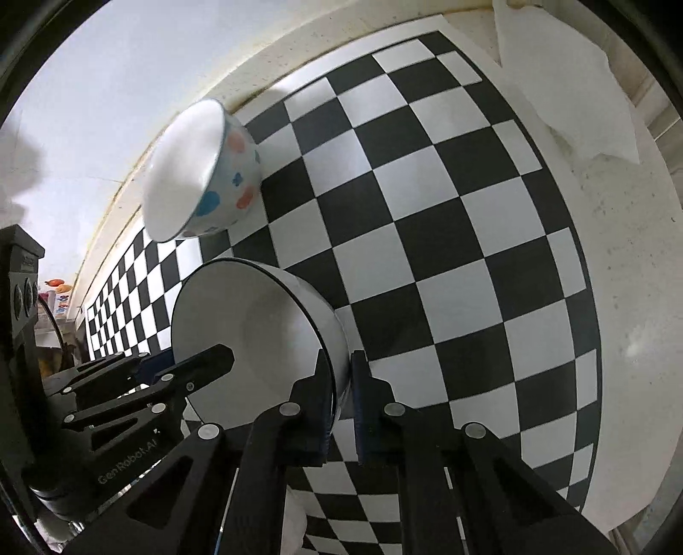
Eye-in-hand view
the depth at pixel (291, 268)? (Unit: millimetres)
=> 179 millimetres
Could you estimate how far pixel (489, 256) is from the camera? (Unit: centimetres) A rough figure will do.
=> 13 centimetres
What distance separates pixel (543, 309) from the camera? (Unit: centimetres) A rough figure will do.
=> 11 centimetres
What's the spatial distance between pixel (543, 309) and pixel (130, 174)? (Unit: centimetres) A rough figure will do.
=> 42 centimetres
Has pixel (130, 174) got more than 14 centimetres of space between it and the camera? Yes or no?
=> yes
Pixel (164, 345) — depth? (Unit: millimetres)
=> 259 millimetres
